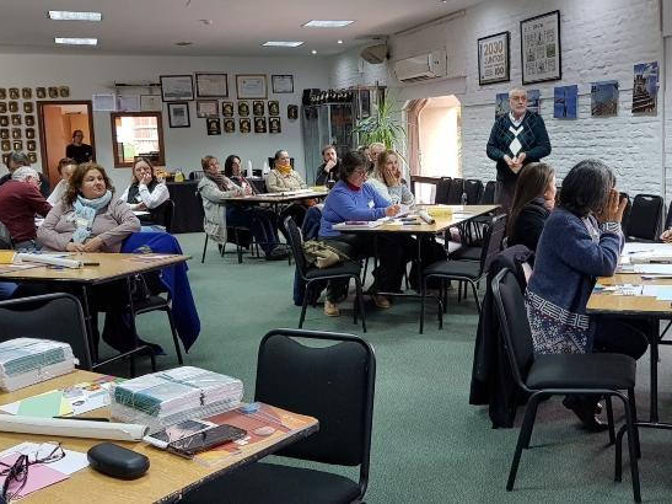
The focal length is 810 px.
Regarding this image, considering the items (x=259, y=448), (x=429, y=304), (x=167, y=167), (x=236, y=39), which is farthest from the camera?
(x=167, y=167)

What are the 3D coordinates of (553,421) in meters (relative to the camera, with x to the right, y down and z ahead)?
(1.06, 0.83, 3.87)

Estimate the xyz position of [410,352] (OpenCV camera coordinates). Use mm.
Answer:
(492, 657, 5259)

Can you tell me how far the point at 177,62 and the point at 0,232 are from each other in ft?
31.3

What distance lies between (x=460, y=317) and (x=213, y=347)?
1.86m

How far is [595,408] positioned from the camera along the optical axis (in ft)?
12.2

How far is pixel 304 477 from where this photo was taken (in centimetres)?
231

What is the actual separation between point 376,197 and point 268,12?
14.2 feet

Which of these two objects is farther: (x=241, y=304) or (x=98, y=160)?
(x=98, y=160)

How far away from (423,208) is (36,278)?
12.0 ft

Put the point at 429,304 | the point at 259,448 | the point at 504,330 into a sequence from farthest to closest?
the point at 429,304 → the point at 504,330 → the point at 259,448

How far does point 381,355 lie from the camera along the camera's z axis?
5215 millimetres

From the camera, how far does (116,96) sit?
14.7m

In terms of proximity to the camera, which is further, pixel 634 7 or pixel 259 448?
pixel 634 7

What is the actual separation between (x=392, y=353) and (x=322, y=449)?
9.72ft

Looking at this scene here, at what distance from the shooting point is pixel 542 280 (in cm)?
370

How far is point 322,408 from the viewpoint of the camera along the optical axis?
7.67 ft

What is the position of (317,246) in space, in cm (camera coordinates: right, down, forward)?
(-13, -4, 595)

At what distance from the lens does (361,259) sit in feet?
20.4

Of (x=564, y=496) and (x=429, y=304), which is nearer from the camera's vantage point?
(x=564, y=496)

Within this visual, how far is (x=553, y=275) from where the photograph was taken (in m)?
3.66

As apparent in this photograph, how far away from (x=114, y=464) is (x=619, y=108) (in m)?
6.88

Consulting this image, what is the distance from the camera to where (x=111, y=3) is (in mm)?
8908
